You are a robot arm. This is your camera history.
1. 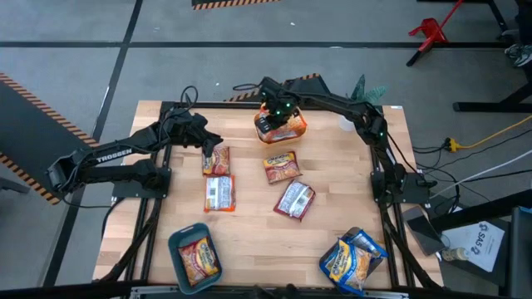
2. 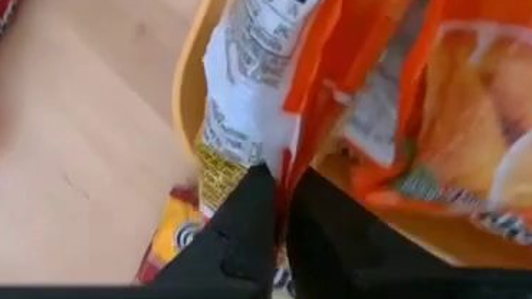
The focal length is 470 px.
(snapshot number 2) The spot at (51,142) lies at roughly 27.7 cm from the camera.
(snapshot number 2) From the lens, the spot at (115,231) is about 28.1 cm away.
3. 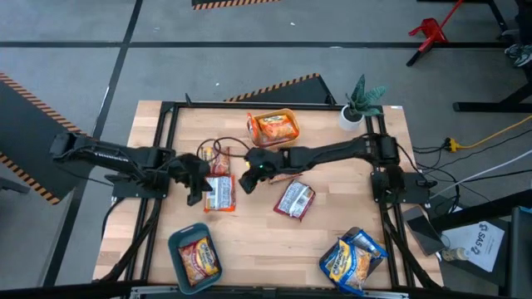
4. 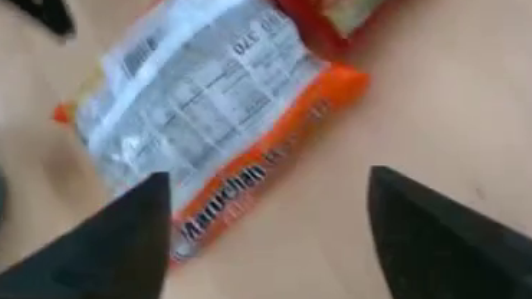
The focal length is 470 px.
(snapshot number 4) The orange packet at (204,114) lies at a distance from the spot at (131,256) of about 14.4 cm.
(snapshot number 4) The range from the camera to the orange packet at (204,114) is 20.9 cm.
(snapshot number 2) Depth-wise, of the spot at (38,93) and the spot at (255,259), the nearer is the spot at (255,259).
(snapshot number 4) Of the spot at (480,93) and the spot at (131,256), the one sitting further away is the spot at (480,93).
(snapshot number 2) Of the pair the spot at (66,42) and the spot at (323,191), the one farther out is the spot at (66,42).
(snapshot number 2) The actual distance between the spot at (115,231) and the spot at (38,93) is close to 9.7 cm.
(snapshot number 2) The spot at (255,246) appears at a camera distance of 6.8 cm.
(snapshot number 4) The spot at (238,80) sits 20.5 cm from the camera.
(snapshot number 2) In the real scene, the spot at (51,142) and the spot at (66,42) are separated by 6.4 cm, point to point.
